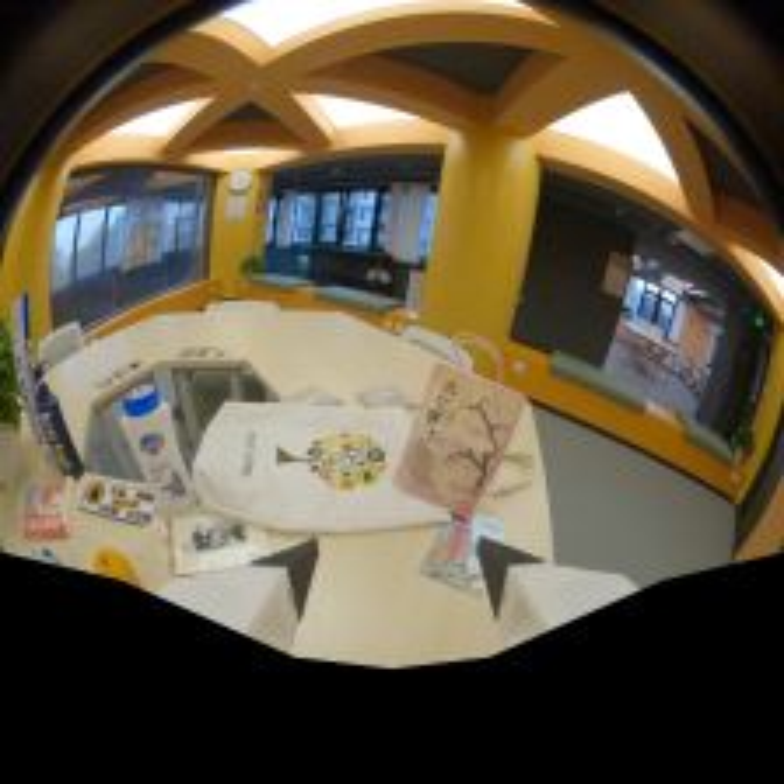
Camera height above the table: 38.0 cm
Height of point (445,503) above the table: 1.7 cm
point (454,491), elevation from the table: 4.2 cm
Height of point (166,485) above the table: 6.3 cm
